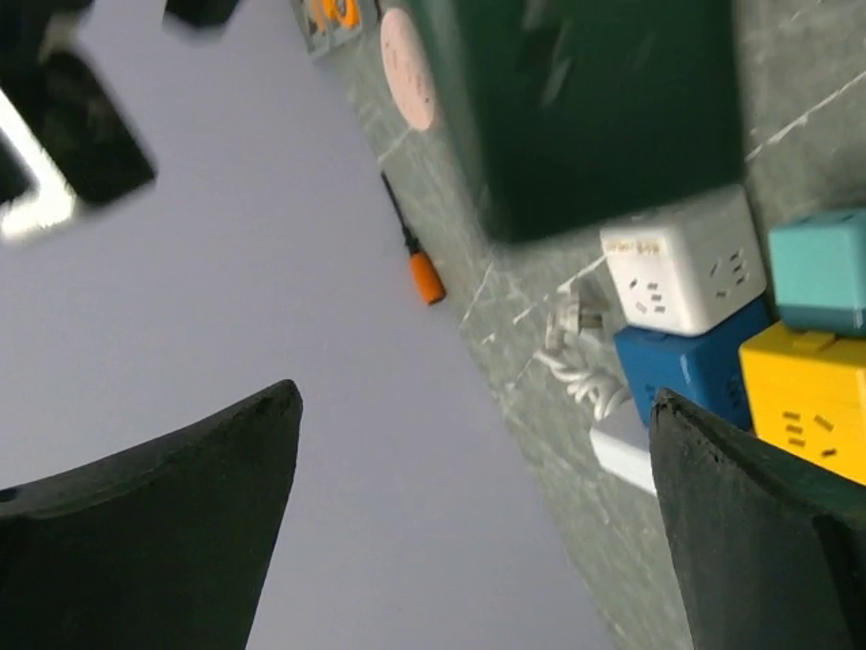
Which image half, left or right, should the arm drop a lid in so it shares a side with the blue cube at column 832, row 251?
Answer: Right.
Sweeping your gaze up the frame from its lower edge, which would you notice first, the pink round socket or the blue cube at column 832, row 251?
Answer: The blue cube.
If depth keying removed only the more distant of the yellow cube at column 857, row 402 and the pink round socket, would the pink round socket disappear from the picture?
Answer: Yes.
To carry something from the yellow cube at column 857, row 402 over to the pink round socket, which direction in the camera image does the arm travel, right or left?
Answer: Left.
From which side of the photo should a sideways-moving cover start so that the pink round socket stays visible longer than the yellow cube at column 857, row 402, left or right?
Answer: Right.
